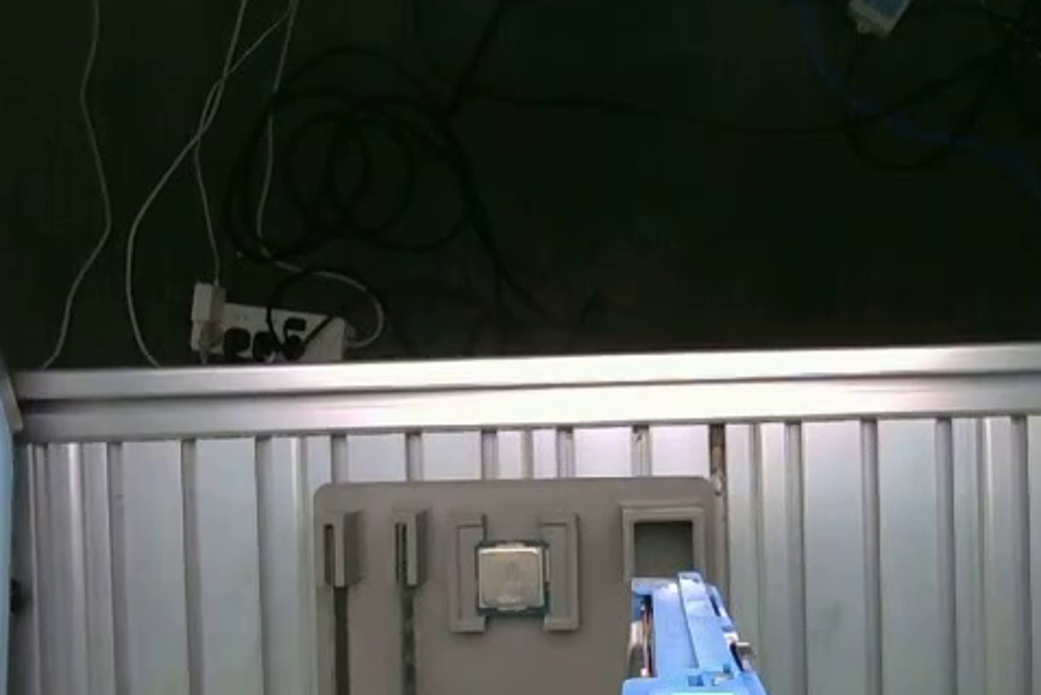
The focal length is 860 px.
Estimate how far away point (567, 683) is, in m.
0.444
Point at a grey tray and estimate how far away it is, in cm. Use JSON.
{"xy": [373, 665], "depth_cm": 44.3}
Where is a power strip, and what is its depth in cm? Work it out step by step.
Position in the image: (260, 332)
Edge pixels: (190, 321), (346, 327)
Span in pixels = sqrt((346 - 190)^2 + (327 - 321)^2) = 156 px
Real span: about 22.2 cm
Distance from the camera = focal length * real span / span in pixels = 860 * 22.2 / 156 = 122.4 cm
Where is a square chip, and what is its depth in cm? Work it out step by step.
Position in the image: (510, 580)
Edge pixels: (511, 543), (511, 613)
Span in pixels = 613 - 543 = 70 px
Real span: about 3.5 cm
Distance from the camera = focal length * real span / span in pixels = 860 * 3.5 / 70 = 43.0 cm
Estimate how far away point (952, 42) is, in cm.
129.7
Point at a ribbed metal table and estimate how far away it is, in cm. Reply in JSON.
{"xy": [1029, 622], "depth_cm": 45.6}
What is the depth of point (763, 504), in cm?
45.6
